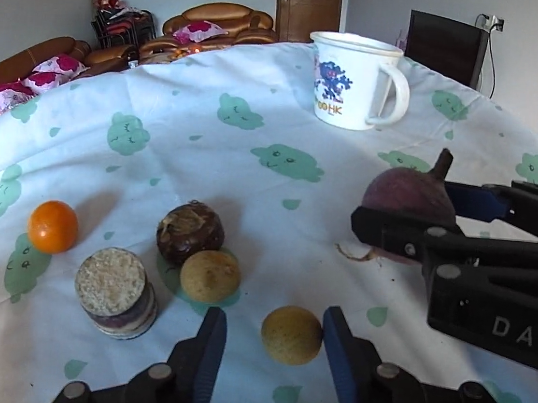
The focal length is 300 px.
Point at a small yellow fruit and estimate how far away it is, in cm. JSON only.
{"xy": [292, 334], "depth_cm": 11.0}
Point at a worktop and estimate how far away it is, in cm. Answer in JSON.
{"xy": [330, 142], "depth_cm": 26.8}
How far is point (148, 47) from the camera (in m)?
2.499
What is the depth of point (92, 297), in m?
0.108
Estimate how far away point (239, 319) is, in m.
0.141
